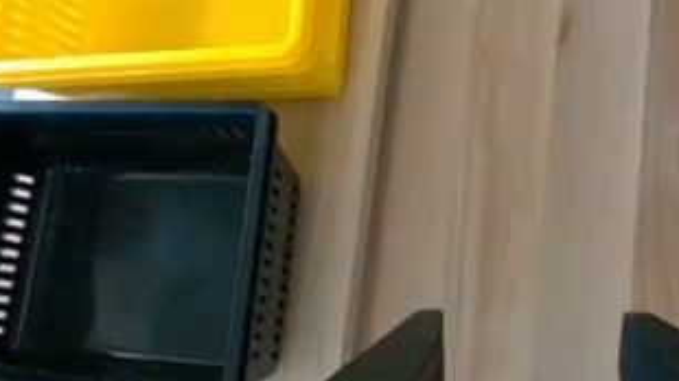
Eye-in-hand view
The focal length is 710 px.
Note to self: check how much farther the black baskets located at (82, 257) is from the camera than the surface at (568, 355). Measure in centimeters. Number only.
=> 5.6
Looking at this photo, what's the depth of the surface at (636, 241) in centimeters? Number only.
=> 30.4
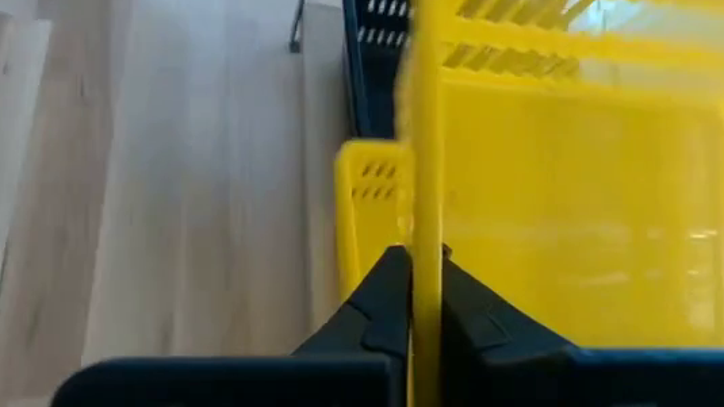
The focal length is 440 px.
Note to self: check how much farther the surface at (6, 358) is from the camera than the surface at (452, 189). Measure in centimeters. Number only.
=> 4.3
Looking at this photo, what's the depth of the yellow basket located at (426, 234) in centimeters? Number only.
=> 8.4
